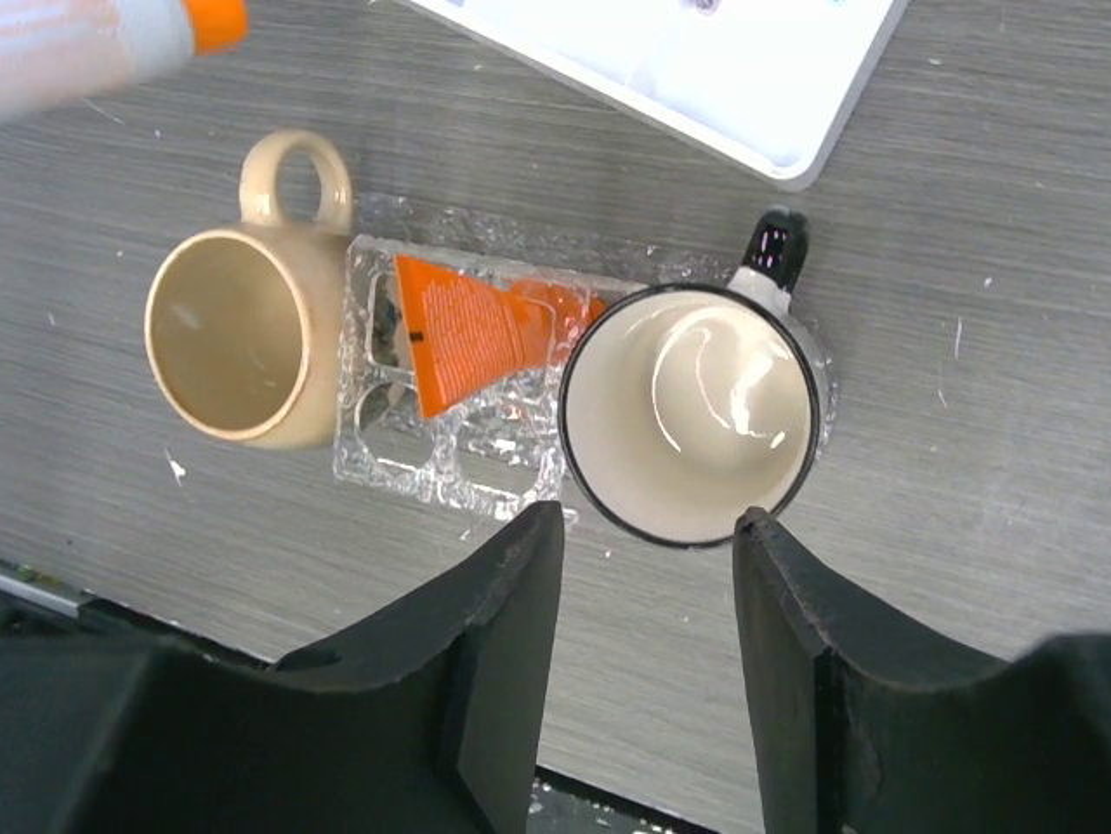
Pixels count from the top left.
- Report the longest visible dimension of the mug located at 245,303.
- around 12cm
